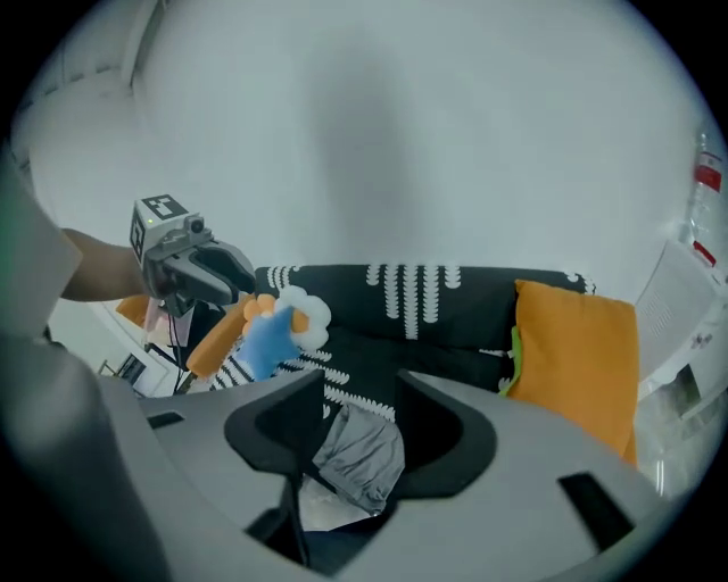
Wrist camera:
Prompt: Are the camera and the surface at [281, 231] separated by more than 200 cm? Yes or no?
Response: no

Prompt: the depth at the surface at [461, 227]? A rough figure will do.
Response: approx. 43 cm

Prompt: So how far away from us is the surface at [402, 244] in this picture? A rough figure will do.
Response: approx. 54 cm

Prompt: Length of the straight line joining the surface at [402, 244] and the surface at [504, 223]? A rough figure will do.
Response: approx. 31 cm

